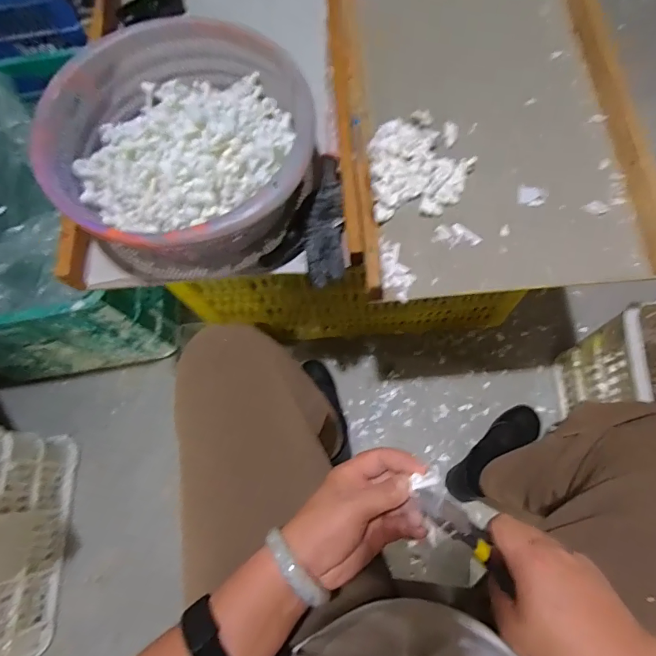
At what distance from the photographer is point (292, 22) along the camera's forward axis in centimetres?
89.6

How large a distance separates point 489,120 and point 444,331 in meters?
0.445

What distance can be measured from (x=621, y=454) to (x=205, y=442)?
46.4 centimetres

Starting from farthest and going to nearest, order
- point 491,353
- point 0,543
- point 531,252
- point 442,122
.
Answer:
point 491,353, point 0,543, point 442,122, point 531,252

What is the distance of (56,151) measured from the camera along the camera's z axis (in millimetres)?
576

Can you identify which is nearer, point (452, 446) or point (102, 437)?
point (452, 446)

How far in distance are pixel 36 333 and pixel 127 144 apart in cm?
43.8

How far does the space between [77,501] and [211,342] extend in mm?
662

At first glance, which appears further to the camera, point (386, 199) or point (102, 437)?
point (102, 437)

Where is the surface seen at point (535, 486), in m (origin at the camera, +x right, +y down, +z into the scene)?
(0.307, 0.233, 0.605)

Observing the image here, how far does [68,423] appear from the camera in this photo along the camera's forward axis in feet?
3.299

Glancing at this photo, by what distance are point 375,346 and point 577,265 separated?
1.600 feet

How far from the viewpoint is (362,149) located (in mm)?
619

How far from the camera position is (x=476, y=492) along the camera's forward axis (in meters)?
0.761

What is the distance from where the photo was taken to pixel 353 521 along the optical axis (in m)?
0.326

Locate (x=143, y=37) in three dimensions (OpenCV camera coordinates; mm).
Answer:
(-253, -404, 640)

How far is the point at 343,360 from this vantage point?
40.23 inches

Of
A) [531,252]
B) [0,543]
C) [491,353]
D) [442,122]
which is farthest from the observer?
[491,353]

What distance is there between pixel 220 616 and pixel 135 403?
2.469ft

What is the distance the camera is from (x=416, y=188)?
611 mm

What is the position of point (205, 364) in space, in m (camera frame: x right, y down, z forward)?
(-0.129, 0.040, 0.478)

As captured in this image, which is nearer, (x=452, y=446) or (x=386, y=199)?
(x=386, y=199)

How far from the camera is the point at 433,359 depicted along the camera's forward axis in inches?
37.49
